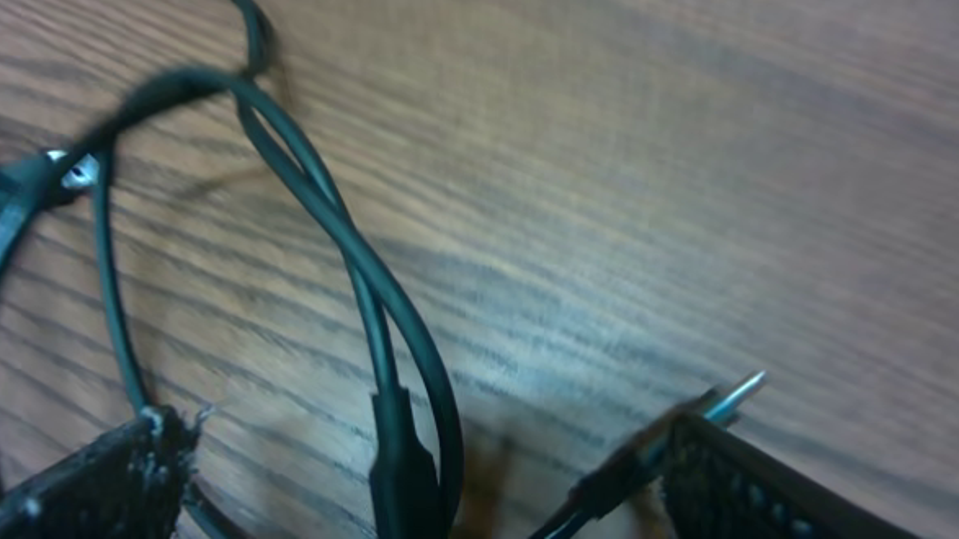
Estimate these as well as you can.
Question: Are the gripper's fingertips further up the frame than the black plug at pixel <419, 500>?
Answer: yes

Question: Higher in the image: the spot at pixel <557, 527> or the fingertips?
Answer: the fingertips

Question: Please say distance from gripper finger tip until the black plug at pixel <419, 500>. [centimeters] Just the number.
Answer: 1.5

